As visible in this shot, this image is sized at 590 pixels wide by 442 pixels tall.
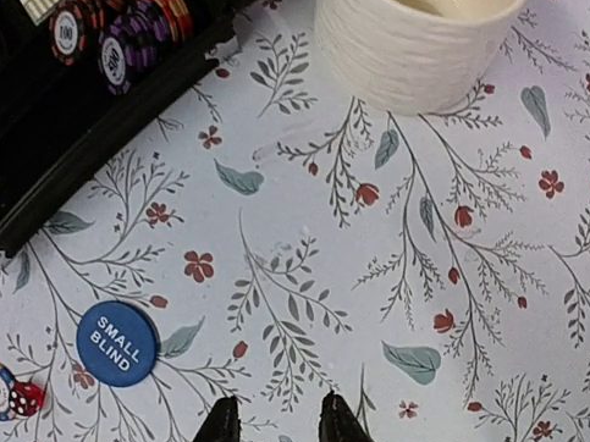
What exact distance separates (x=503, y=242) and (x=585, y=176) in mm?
72

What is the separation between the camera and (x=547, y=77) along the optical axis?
0.214 m

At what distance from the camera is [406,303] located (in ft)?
0.668

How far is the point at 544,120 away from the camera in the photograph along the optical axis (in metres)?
0.211

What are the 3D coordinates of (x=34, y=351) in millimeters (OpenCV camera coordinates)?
(-153, 80, 207)

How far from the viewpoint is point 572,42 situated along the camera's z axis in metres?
0.216

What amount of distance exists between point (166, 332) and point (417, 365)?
0.428ft

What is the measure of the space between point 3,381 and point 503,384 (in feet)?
0.965

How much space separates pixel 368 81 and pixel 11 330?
0.249 metres

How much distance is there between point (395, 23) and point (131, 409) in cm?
22.7

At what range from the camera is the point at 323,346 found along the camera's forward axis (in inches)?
7.98

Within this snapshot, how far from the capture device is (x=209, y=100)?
0.719 feet

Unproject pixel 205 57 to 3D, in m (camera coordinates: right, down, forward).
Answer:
(-0.047, -0.086, 0.206)

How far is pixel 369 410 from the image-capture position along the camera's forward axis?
0.198 metres

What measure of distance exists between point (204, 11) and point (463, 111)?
5.88 inches

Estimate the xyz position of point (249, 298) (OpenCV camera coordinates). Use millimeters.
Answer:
(-23, 39, 207)

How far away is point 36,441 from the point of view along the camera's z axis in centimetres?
20.0

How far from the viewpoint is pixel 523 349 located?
198mm
